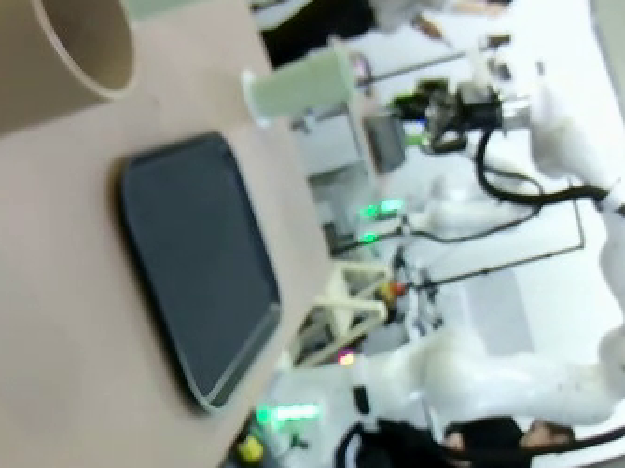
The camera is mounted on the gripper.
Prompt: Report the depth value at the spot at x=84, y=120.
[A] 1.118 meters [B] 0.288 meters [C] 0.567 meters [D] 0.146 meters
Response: C

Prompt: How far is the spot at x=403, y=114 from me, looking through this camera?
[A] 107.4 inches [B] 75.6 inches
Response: A

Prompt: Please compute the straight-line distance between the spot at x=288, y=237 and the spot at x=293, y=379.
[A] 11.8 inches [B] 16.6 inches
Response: A

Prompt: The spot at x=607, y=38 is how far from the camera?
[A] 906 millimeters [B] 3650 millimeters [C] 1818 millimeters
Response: B

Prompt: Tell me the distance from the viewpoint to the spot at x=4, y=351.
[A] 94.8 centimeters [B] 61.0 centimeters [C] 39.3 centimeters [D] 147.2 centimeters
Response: C

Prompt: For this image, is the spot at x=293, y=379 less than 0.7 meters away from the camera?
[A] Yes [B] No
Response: B

